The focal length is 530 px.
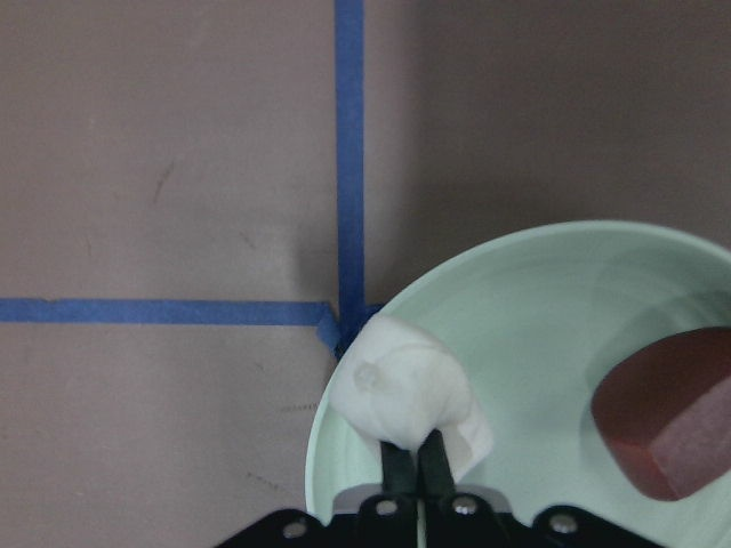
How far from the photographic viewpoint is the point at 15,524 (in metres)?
0.230

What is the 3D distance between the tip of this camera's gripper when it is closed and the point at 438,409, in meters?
0.020

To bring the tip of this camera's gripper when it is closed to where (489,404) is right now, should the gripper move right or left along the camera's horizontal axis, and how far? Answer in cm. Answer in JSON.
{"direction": "right", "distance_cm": 3.6}

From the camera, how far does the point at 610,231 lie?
0.175 metres

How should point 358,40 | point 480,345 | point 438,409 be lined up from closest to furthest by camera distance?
point 438,409 → point 358,40 → point 480,345

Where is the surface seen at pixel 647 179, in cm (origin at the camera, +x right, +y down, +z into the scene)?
(10.4, -3.6, 19.7)

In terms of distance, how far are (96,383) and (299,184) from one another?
0.382ft

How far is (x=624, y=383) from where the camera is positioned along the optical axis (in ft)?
0.632

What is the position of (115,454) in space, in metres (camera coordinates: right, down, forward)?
(-0.106, 0.075, 0.223)

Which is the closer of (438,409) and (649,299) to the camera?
(438,409)

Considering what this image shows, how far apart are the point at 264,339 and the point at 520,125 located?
0.127m

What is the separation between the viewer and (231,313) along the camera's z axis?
208 millimetres

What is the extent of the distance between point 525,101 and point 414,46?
0.146ft

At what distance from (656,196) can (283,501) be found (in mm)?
195

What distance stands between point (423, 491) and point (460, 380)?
0.147 ft

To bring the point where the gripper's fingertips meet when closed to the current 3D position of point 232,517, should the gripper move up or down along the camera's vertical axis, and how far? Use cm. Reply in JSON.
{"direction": "down", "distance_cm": 4.8}

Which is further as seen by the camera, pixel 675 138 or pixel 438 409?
pixel 675 138

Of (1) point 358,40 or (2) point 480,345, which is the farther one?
(2) point 480,345

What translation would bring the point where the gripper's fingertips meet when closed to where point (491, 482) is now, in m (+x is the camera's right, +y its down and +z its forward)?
(0.039, 0.029, 0.061)

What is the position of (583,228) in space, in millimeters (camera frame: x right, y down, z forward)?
(71, -16, 176)

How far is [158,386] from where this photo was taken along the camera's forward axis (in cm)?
21.6

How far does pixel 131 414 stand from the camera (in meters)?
0.219

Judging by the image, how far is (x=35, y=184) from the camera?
0.196 m

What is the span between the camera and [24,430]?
22.0 cm

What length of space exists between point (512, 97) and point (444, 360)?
3.84 inches

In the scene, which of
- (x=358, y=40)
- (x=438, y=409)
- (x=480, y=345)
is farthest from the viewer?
(x=480, y=345)

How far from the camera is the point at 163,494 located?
22.8 cm
